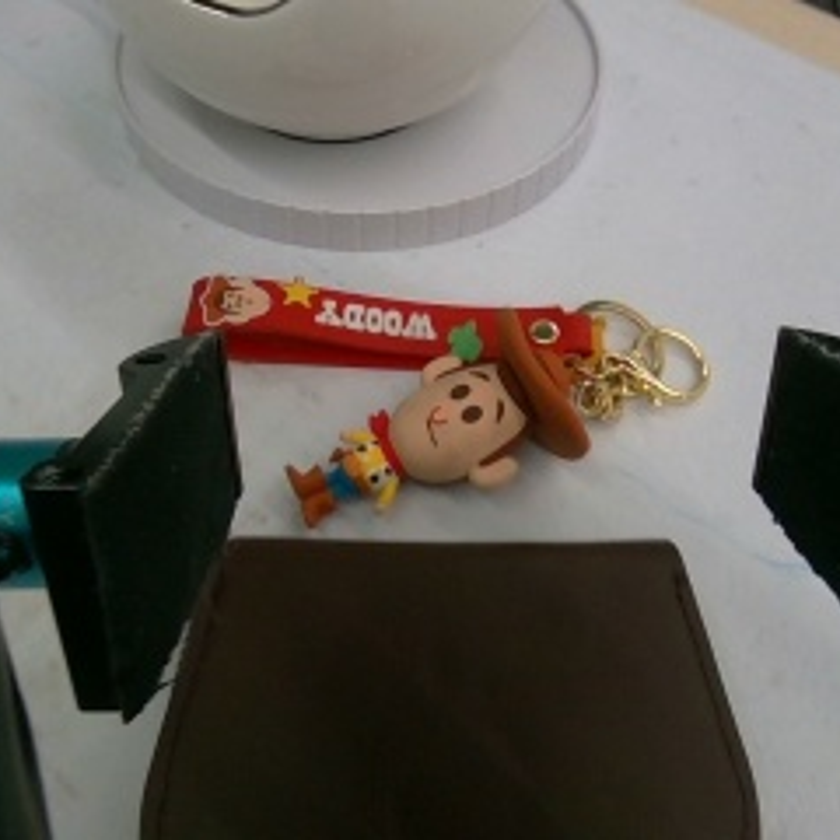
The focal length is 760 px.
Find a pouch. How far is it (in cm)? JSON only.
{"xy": [449, 687], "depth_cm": 13.7}
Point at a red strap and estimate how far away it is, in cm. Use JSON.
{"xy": [351, 323], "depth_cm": 20.3}
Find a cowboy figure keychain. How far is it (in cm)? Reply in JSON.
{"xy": [456, 421], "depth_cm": 17.5}
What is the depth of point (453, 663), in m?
0.14
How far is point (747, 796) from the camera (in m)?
0.13
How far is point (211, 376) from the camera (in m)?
0.10
